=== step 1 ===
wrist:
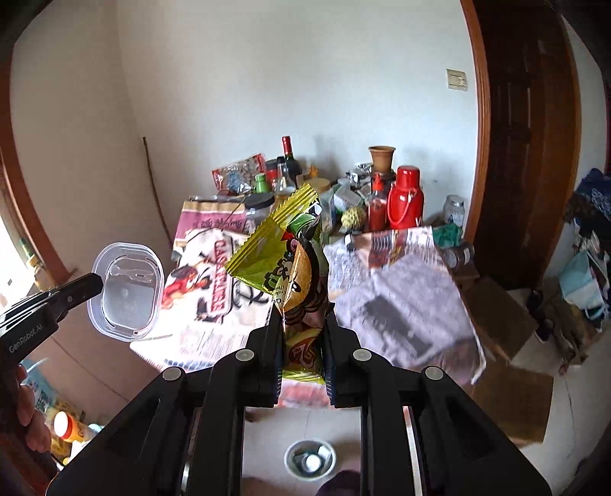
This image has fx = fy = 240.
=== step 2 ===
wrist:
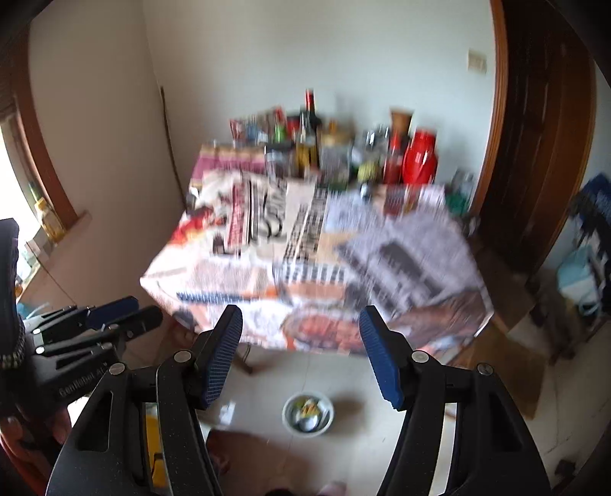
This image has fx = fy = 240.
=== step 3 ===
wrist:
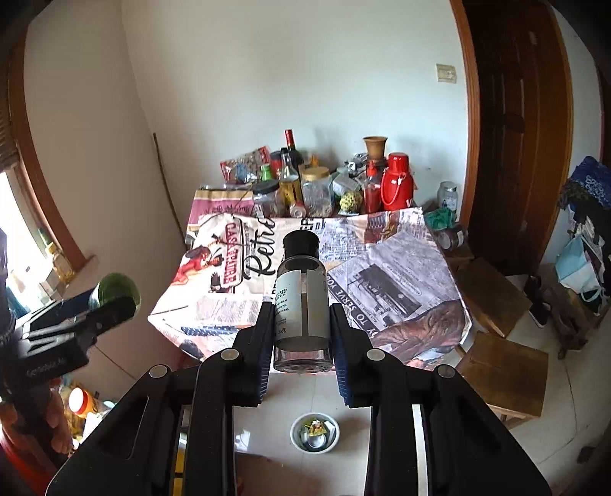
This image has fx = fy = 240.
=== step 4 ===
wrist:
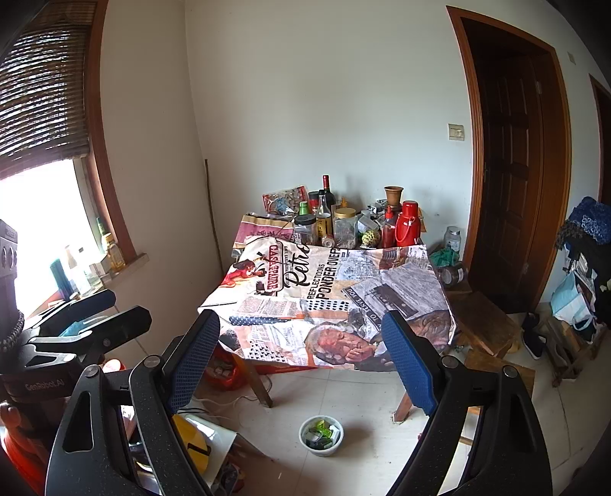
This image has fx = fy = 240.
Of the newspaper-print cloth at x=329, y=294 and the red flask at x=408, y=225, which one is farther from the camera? The red flask.
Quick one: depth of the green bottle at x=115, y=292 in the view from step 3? Roughly 14cm from the viewpoint.
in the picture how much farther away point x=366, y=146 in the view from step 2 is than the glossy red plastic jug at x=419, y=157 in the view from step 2 26cm more distance.
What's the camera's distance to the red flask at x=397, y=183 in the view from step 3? Depth: 64cm.
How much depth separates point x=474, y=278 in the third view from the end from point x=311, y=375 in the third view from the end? 58cm farther.
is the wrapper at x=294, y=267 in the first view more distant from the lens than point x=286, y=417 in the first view no
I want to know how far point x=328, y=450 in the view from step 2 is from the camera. I'd estimate 71cm.
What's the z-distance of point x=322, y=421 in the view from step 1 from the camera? Point x=322, y=421 in the view from step 1 sits about 85cm away.
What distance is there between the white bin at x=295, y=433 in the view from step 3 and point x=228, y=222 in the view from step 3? Roughly 83cm.
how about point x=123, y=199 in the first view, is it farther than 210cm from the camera no
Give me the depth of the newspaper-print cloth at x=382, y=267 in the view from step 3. It's 54cm away.
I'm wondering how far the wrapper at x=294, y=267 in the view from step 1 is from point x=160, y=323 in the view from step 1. Roughly 56cm.
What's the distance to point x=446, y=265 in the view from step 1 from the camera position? Somewhere near 52cm.
